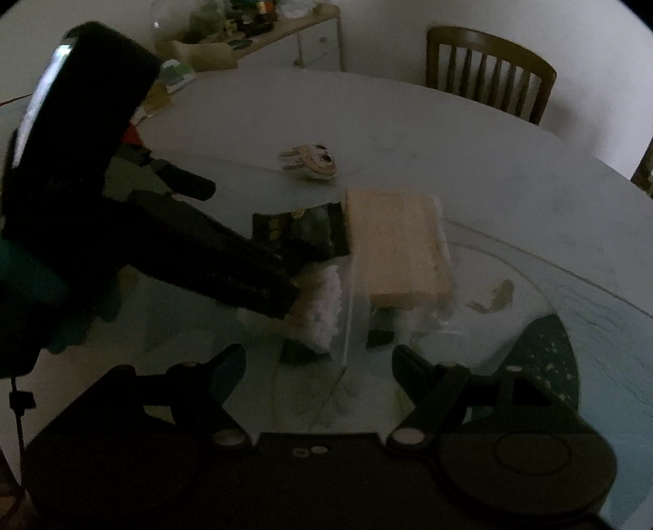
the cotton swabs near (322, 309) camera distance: 184 millimeters.
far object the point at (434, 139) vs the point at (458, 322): The point at (434, 139).
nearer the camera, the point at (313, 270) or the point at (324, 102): The point at (313, 270).
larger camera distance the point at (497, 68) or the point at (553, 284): The point at (497, 68).
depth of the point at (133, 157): 151 millimeters.
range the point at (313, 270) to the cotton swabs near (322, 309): 31 millimeters.
